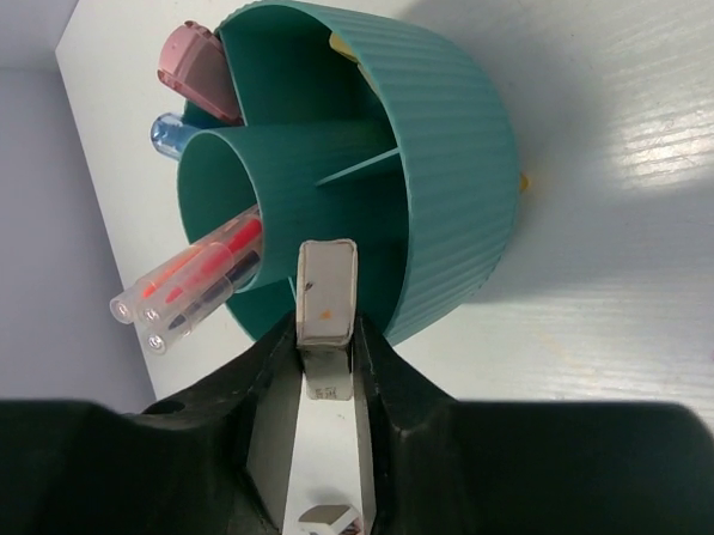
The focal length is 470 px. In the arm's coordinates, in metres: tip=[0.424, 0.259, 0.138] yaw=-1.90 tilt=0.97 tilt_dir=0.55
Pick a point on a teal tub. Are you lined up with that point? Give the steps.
Teal tub: pixel (455, 158)
Spot straight below the gripper: (493, 261)
Gap right in the image ≈ 0.010 m, ignoring height (the point only appears left of the landing spot because of the viewpoint)
Gap up in the image ≈ 0.048 m
Image right, in the arm's axes = (cos(yaw), sin(yaw)) = (cos(-1.90), sin(-1.90)) = (-0.323, -0.946)
Image up, in the arm's axes = (-sin(yaw), cos(yaw)) = (0.946, -0.323)
Move = gap right × image right + gap up × image up = 0.010 × (-0.323, -0.946) + 0.048 × (0.946, -0.323) = (0.042, -0.025) m
Goal = tip + move = (0.424, 0.259) + (0.042, -0.025) = (0.466, 0.234) m
Length of the move = √(0.042² + (-0.025)²) = 0.049 m
Lined up (within 0.02 m)? 0.049 ≥ 0.02, so no
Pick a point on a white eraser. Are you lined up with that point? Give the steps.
White eraser: pixel (325, 292)
Spot straight below the gripper: (493, 261)
Gap right in the image ≈ 0.009 m, ignoring height (the point only appears left of the landing spot because of the viewpoint)
Gap up in the image ≈ 0.015 m, ignoring height (the point only appears below the landing spot because of the viewpoint)
Image right, in the arm's axes = (cos(yaw), sin(yaw)) = (cos(-1.90), sin(-1.90)) = (-0.323, -0.946)
Image up, in the arm's axes = (-sin(yaw), cos(yaw)) = (0.946, -0.323)
Move = gap right × image right + gap up × image up = 0.009 × (-0.323, -0.946) + 0.015 × (0.946, -0.323) = (0.011, -0.013) m
Goal = tip + move = (0.424, 0.259) + (0.011, -0.013) = (0.435, 0.246) m
Length of the move = √(0.011² + (-0.013)²) = 0.017 m
Lined up (within 0.02 m)? 0.017 < 0.02, so yes
